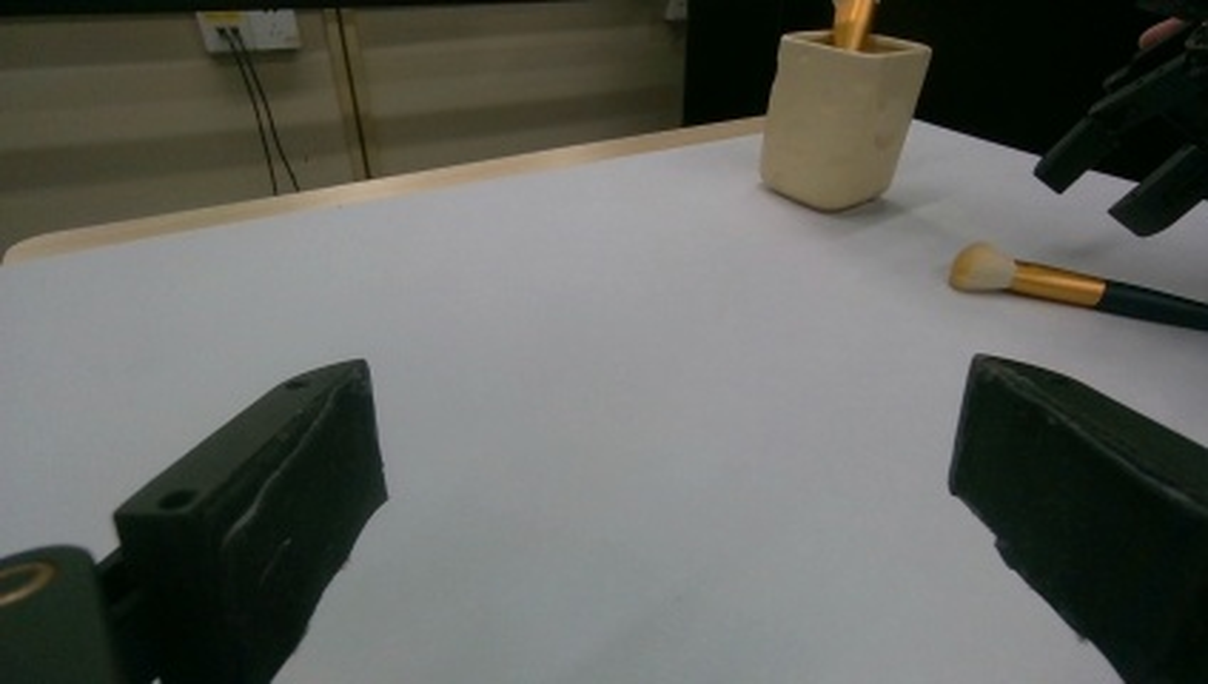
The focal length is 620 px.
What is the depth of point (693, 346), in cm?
30.7
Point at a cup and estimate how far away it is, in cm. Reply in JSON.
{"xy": [844, 92], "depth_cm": 40.0}
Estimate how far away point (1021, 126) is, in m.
0.86
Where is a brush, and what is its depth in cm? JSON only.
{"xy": [987, 272], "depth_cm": 35.6}
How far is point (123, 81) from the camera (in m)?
1.14
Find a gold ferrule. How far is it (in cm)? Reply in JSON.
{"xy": [1041, 280], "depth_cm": 35.3}
